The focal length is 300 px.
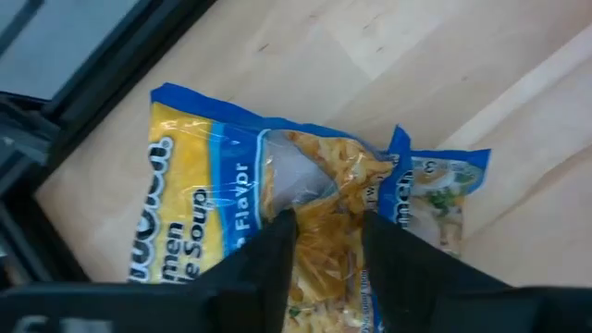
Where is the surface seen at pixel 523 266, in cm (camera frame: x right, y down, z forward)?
(10.8, 4.7, 14.3)

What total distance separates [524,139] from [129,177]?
0.702 ft

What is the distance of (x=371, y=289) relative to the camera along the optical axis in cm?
10.3

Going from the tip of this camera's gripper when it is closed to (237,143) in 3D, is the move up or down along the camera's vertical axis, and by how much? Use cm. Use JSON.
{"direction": "up", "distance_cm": 2.8}

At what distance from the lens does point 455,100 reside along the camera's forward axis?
5.64 inches

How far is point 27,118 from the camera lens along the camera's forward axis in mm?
168

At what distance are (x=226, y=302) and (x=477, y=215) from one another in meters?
0.144

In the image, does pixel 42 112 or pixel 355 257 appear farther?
pixel 42 112

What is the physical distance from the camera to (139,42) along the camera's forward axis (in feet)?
0.539

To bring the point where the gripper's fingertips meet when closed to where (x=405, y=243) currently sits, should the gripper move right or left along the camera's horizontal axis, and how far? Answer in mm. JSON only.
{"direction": "right", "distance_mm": 18}

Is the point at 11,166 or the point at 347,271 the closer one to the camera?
the point at 347,271

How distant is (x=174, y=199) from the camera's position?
10.6 cm

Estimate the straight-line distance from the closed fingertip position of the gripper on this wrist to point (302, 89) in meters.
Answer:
0.077

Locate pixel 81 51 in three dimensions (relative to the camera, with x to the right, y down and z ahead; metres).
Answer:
(-0.122, -0.067, 0.167)

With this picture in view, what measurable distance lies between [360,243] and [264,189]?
1.49 inches

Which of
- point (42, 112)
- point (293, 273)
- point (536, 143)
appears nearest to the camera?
point (293, 273)

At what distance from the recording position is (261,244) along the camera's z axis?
0.253 feet

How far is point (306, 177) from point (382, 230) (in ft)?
0.098

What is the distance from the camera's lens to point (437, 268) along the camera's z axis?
64 millimetres

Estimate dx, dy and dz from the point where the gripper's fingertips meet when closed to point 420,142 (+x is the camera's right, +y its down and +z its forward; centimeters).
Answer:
(5.0, -3.2, 3.9)

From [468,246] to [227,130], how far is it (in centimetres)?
12.8

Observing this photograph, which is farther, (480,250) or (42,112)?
(42,112)

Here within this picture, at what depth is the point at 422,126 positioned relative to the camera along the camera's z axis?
0.483ft

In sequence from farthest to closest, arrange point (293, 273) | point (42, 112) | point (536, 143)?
point (42, 112), point (536, 143), point (293, 273)

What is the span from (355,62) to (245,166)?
0.283 feet

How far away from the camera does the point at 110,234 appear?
18.8 centimetres

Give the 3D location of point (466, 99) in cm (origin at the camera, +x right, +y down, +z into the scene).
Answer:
(8.0, -3.4, 14.2)
